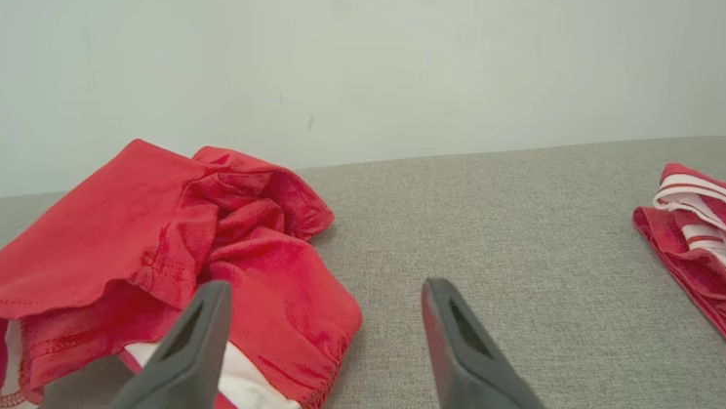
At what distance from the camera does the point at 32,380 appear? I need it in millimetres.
182 mm
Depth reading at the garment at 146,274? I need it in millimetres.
197 mm
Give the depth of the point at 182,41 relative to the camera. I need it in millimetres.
599 mm
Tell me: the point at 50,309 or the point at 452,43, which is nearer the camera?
the point at 50,309
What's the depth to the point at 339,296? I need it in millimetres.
224 mm
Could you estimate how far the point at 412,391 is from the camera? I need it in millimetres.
209 mm
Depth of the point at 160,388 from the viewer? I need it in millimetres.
74 mm
